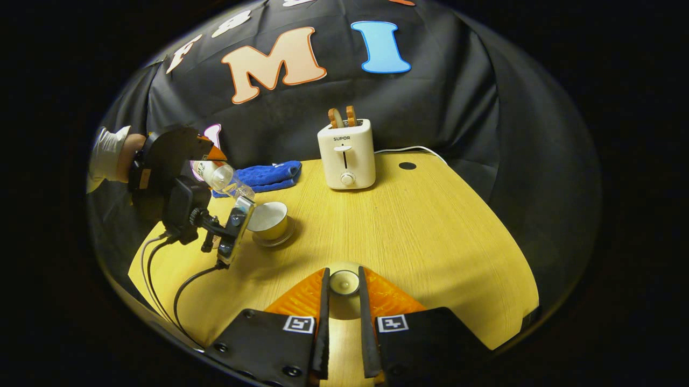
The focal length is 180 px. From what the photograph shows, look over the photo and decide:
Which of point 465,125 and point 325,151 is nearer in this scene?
point 325,151

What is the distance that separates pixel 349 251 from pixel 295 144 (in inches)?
21.01

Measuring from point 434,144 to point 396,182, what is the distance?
274mm

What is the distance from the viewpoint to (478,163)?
51.4 centimetres

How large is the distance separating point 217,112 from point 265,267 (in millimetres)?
734

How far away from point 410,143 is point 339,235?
0.459 meters

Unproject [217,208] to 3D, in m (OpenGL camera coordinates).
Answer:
(-0.427, -0.041, -0.461)

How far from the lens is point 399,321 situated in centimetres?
6.2

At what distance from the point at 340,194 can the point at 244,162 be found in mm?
544

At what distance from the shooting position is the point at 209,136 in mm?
568

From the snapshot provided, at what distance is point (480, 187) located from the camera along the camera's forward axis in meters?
0.544

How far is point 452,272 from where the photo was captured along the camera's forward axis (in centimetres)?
19.3

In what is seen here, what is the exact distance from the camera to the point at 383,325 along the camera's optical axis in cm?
6.0

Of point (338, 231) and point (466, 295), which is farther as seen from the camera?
point (338, 231)

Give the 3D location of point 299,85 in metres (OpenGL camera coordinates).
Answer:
(-0.164, 0.454, -0.470)

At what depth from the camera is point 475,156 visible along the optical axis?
0.508 metres

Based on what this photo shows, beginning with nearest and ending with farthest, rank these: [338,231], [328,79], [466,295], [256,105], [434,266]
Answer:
[466,295] → [434,266] → [338,231] → [328,79] → [256,105]

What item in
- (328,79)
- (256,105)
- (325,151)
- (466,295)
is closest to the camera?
(466,295)

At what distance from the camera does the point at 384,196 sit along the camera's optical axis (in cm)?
38.6

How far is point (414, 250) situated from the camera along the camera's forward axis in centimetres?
24.6

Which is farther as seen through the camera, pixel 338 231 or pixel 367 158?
pixel 367 158

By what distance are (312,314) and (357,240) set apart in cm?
21.4

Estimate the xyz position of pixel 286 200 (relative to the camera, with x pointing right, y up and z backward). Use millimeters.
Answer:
(-158, -6, -441)
